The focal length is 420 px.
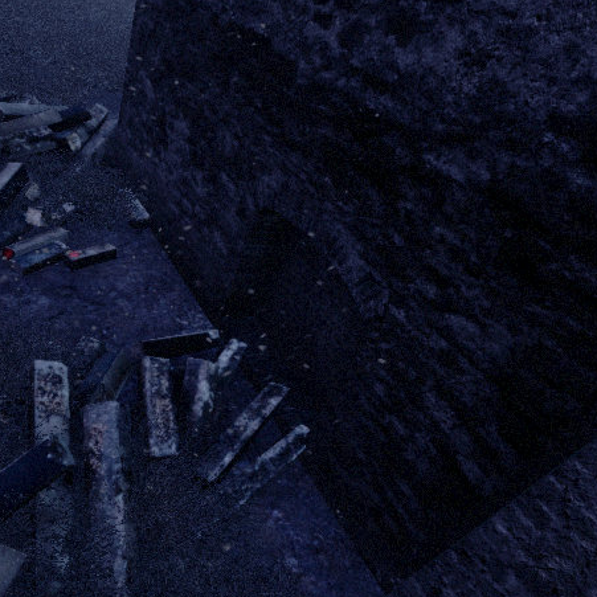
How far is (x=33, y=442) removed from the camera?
6.73 ft

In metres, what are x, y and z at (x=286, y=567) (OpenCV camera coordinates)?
(-0.08, 1.59, 2.48)

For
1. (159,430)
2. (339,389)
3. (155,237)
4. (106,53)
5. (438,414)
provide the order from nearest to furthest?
(438,414)
(159,430)
(339,389)
(155,237)
(106,53)

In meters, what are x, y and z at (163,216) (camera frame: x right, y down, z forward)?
(-1.58, -0.95, 4.76)

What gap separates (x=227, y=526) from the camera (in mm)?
2457

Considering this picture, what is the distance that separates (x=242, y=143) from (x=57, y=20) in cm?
1105

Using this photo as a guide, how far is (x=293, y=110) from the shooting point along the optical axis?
2974 millimetres

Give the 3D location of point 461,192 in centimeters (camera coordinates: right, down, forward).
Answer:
(77, -51, 215)

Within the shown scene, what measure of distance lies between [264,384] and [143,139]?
3398 millimetres

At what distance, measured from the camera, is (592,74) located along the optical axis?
1.74m

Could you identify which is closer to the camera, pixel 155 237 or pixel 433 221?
pixel 433 221

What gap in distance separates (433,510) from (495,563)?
46.3 inches

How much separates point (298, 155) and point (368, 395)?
1.68m

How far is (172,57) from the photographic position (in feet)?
13.9

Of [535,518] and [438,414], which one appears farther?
[438,414]

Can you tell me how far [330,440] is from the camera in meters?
3.01

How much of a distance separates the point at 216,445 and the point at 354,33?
274 cm

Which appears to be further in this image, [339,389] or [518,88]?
[339,389]

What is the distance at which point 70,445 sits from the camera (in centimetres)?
221

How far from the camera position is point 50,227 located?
434 centimetres

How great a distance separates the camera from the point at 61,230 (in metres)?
4.17

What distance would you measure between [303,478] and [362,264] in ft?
5.54

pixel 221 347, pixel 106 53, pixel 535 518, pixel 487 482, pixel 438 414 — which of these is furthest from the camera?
pixel 106 53
